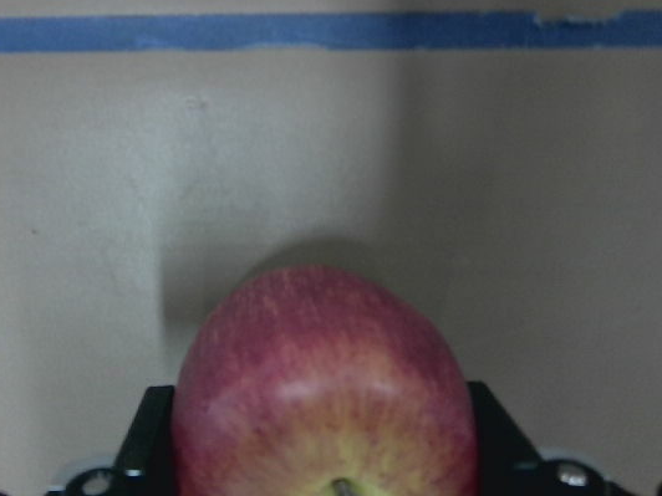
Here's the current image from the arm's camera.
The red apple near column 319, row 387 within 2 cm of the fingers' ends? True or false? False
